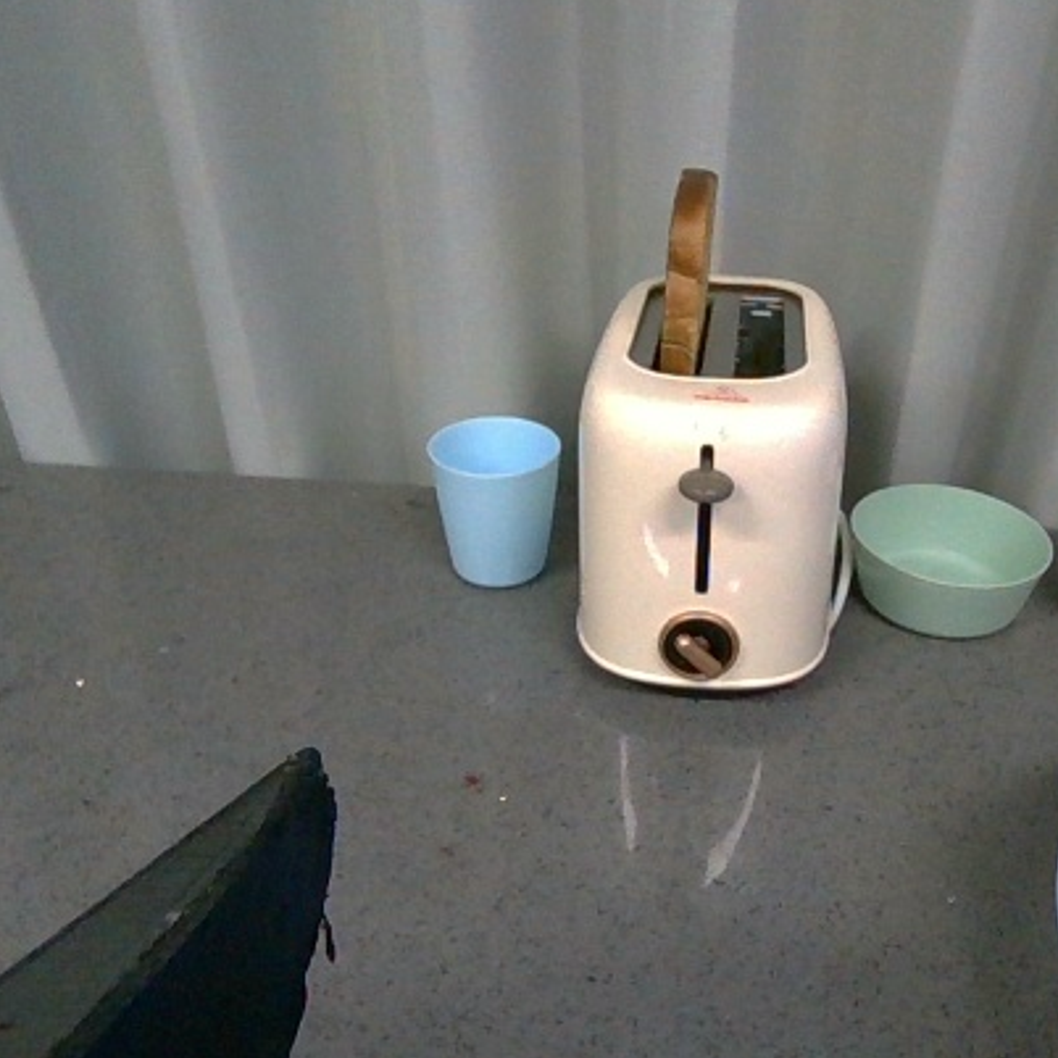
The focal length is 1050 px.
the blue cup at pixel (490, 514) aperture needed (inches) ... 2.7
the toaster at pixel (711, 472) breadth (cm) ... 12.5
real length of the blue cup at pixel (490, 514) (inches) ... 4.3
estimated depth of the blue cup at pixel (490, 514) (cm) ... 61.9
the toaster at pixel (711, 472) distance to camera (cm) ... 46.6
